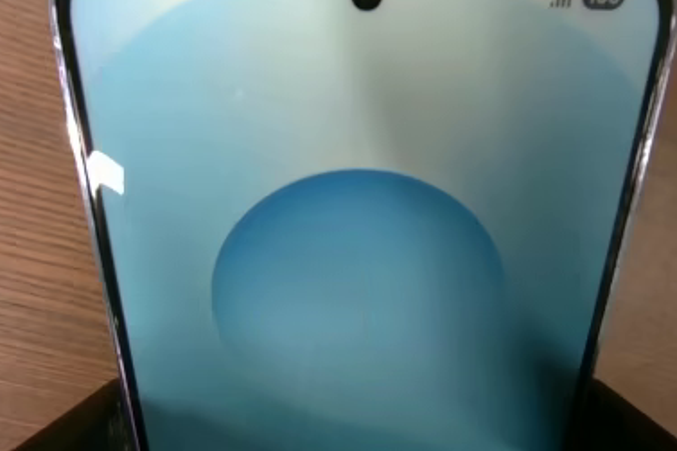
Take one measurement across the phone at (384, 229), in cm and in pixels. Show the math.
Real size ~ 7.0 cm
Edges: (92, 229), (625, 229)
Apparent size = 625 - 92 = 533 px
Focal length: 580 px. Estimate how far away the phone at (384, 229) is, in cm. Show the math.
Depth = focal length * real size / apparent size = 580 * 7.0 / 533 = 7.6 cm
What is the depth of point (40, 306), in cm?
18.2
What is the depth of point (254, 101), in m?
0.069
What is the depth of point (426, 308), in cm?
8.1
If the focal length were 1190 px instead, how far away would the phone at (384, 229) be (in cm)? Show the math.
Depth = focal length * real size / apparent size = 1190 * 7.0 / 533 = 15.6 cm
